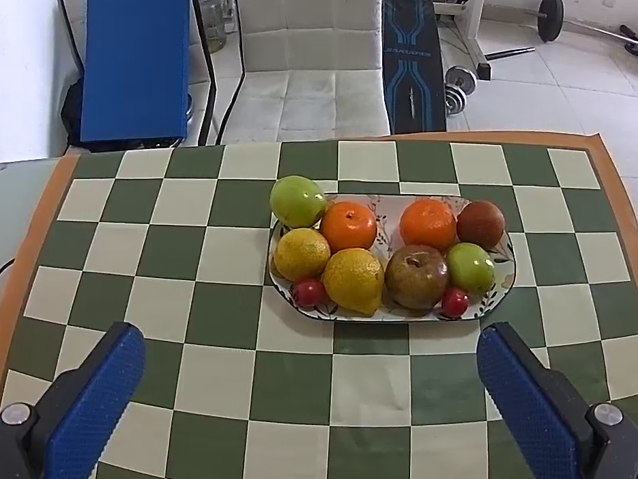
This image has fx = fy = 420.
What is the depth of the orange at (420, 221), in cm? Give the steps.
Actual span ≈ 6.2 cm
Edge pixels: (401, 218), (456, 228)
Span in the image = sqrt((456 - 401)^2 + (228 - 218)^2) = 56 px
Distance from the camera = focal length * actual span / span in the image = 420 * 6.2 / 56 = 46.5 cm
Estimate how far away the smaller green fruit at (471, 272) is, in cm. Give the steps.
Actual span ≈ 5.4 cm
Edge pixels: (466, 242), (475, 294)
Span in the image = sqrt((475 - 466)^2 + (294 - 242)^2) = 53 px
Distance from the camera = focal length * actual span / span in the image = 420 * 5.4 / 53 = 42.8 cm
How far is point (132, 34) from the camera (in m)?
0.942
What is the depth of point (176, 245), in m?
0.498
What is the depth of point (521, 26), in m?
2.143
